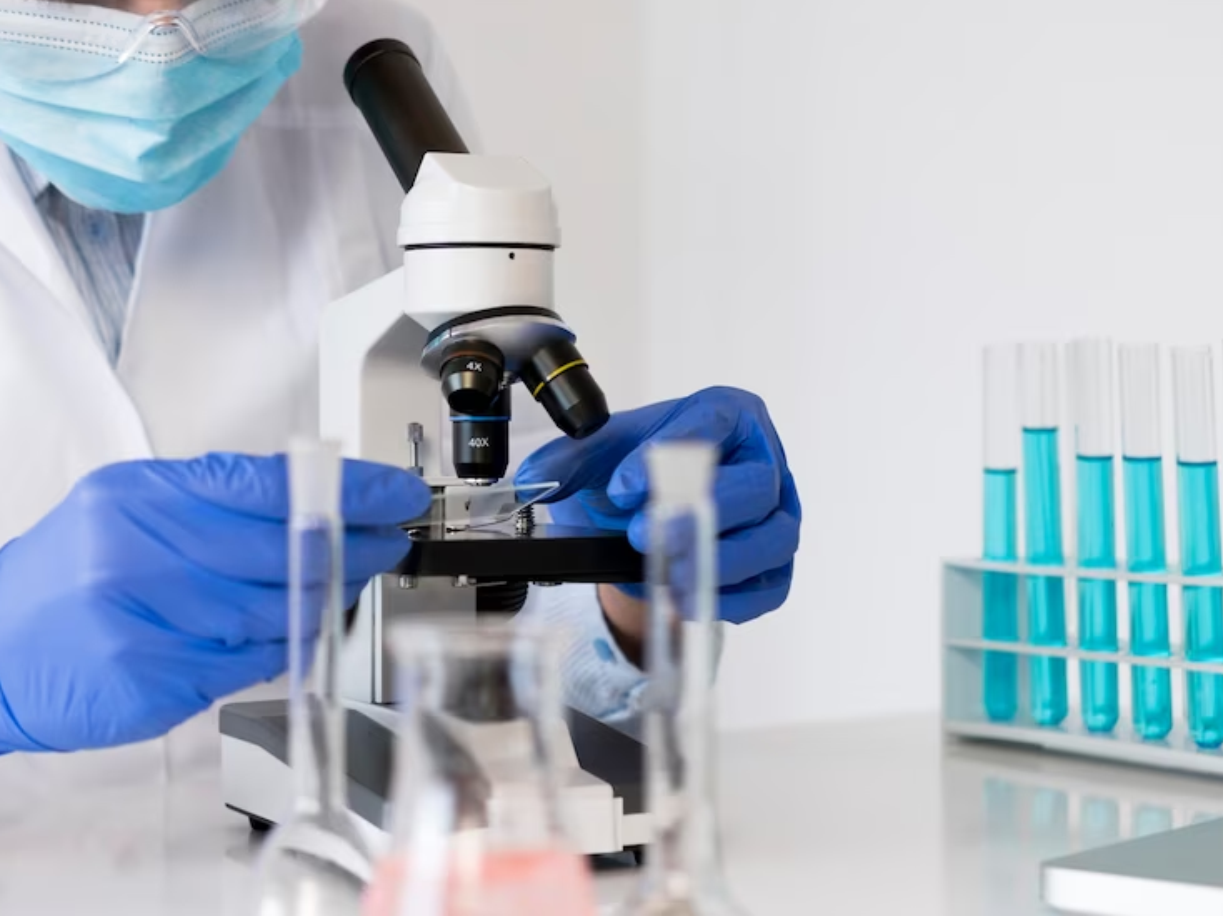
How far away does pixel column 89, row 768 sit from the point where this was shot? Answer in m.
1.35
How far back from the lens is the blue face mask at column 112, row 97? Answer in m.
1.22
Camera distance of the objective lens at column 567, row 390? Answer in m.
0.98
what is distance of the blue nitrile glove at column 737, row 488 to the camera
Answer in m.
1.12
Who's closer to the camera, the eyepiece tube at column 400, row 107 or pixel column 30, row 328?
eyepiece tube at column 400, row 107
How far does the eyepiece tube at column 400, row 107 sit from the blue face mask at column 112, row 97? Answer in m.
0.19
